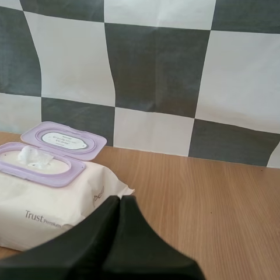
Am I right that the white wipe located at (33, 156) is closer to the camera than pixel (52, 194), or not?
No

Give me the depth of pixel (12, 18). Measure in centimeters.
It's roughly 39.4 cm from the lens.

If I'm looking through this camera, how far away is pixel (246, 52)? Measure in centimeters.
33.3 cm, roughly.

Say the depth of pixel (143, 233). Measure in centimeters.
Maybe 7.4 cm.

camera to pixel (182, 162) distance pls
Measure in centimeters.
Looks like 44.1 cm.

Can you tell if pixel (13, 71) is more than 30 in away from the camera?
No

